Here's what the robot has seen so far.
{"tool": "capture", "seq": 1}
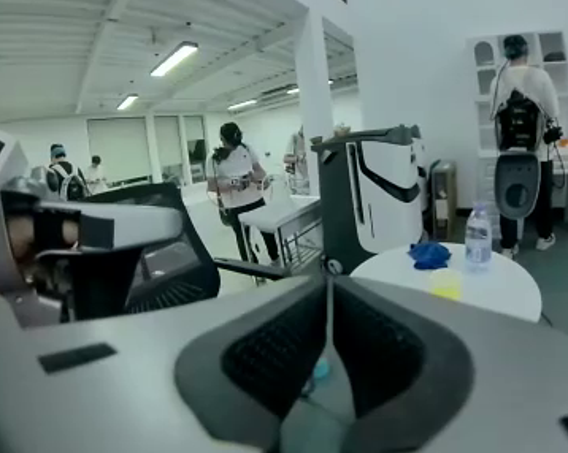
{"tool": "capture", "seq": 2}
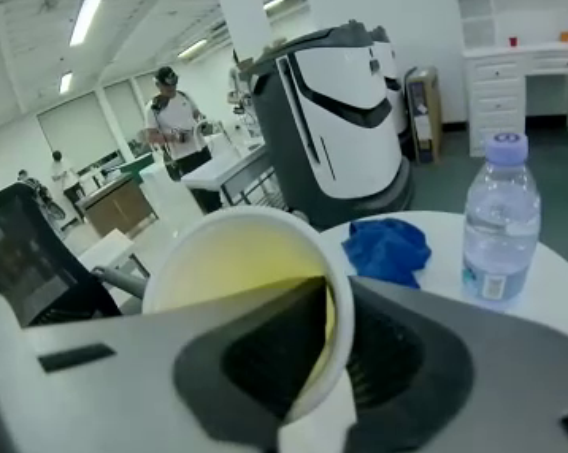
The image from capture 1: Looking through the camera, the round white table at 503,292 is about 419 mm away.
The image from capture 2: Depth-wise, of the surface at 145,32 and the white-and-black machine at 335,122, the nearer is the white-and-black machine at 335,122.
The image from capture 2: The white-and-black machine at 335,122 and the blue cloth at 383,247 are 831 mm apart.
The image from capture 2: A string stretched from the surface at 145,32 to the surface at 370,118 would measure 4502 mm.
